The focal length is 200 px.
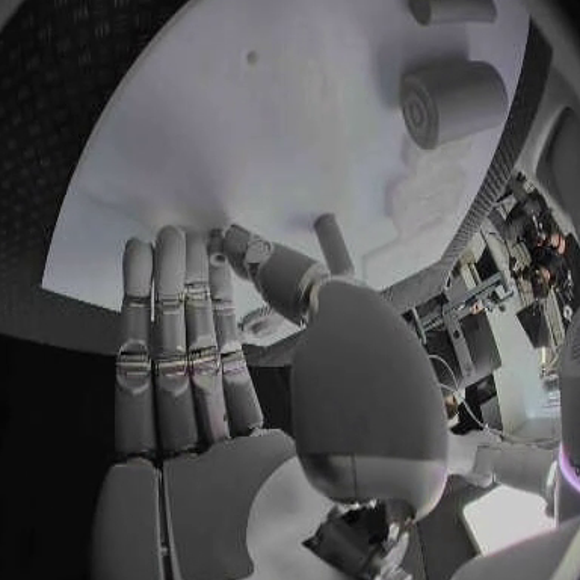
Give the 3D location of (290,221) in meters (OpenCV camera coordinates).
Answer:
(0.001, -0.039, 0.141)

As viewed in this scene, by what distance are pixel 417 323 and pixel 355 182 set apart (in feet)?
3.935

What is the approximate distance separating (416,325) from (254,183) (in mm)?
1267

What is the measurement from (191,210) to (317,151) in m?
0.075

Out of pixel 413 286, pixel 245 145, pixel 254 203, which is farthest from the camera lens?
pixel 413 286

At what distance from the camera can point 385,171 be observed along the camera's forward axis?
0.128 metres

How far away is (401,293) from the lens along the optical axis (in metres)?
0.440

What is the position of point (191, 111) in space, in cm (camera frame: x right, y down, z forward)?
(-3.8, -5.9, 6.5)

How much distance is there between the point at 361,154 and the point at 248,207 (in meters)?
0.074

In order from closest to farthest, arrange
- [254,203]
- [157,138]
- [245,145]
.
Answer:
[157,138], [245,145], [254,203]

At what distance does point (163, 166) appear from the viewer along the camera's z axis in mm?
77

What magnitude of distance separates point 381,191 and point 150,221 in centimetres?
15.8

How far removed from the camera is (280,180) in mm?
111

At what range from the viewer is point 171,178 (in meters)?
0.083

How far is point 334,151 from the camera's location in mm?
106

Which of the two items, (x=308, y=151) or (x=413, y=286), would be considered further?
(x=413, y=286)

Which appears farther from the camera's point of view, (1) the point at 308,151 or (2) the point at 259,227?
(2) the point at 259,227

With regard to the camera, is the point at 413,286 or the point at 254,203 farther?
the point at 413,286

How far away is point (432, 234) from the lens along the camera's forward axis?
0.735 ft

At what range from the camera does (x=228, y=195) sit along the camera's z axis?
4.16 inches

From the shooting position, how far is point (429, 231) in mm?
213

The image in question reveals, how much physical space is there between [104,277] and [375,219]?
222mm

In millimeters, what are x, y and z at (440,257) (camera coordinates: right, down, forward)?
(282, -54, 326)
